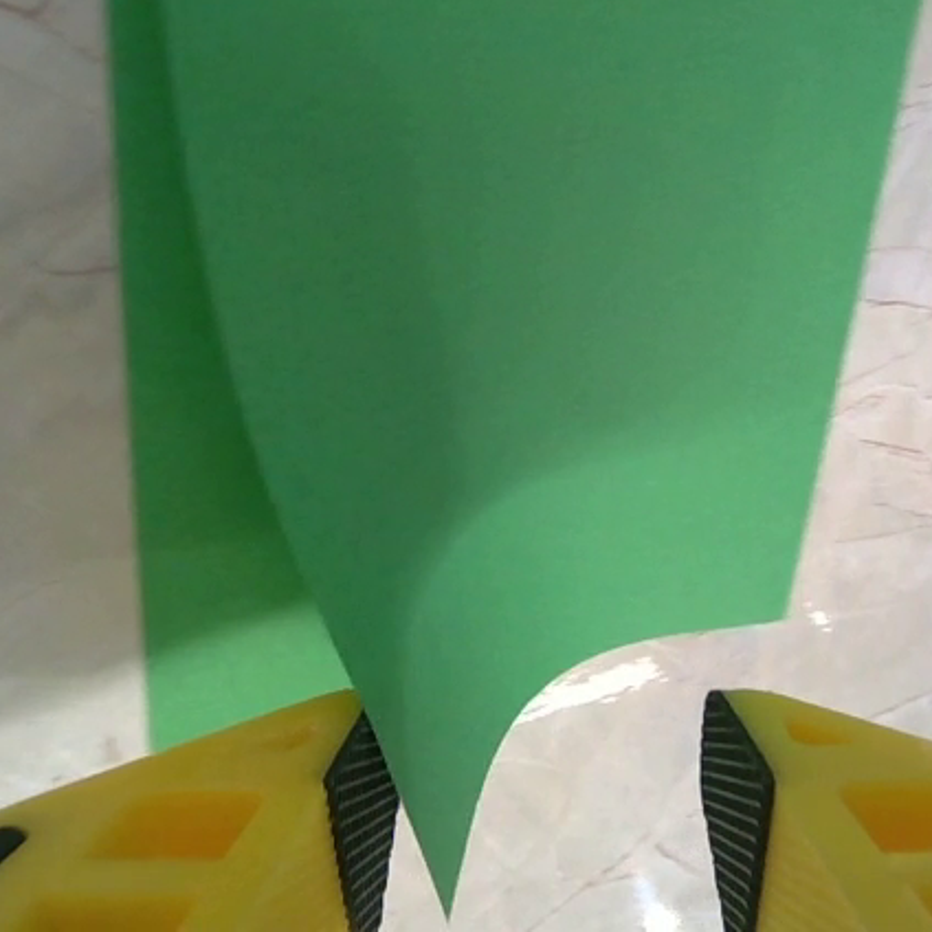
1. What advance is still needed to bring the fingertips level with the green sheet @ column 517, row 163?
about 0.03 m
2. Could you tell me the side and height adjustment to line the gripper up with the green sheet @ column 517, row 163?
0.00 m to the left, 0.05 m up
